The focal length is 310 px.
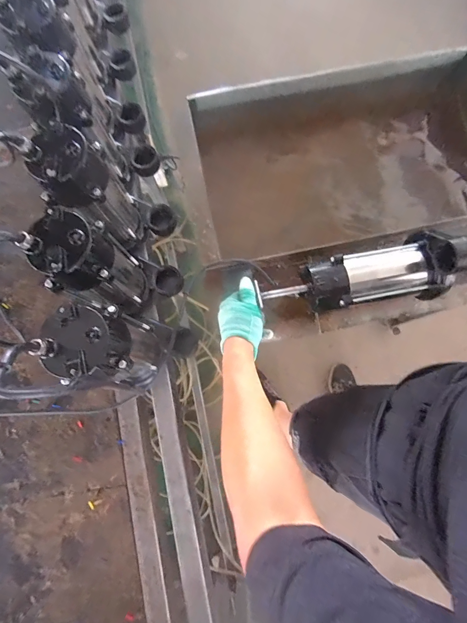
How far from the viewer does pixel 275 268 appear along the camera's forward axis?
0.617 metres

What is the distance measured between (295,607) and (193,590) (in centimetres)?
35.8

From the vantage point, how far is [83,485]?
0.540 m

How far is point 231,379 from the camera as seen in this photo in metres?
0.435

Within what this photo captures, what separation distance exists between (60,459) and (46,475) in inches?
1.36

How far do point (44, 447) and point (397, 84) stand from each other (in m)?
1.092

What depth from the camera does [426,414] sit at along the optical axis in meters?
0.402

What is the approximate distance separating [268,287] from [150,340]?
0.241 meters

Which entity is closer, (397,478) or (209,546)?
(397,478)

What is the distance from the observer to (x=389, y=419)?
470 mm

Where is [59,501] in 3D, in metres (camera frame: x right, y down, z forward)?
(-0.300, 0.327, 0.534)

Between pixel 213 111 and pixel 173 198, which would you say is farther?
pixel 173 198

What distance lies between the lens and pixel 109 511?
524mm

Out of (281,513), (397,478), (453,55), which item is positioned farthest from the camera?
(453,55)

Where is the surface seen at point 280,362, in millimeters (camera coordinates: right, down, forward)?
(203, 221, 1334)

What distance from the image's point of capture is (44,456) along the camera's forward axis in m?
0.544

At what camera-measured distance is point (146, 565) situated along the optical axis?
50.9 centimetres

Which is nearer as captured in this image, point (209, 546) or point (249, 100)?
point (249, 100)

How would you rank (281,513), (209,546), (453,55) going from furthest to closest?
(209,546) > (453,55) > (281,513)

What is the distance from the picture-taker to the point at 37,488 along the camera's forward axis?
1.763 feet

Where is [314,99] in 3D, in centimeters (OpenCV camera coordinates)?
(19.6, -51.5, 75.2)

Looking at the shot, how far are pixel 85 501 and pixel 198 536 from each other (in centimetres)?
20.3

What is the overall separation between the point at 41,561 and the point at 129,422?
0.840 ft
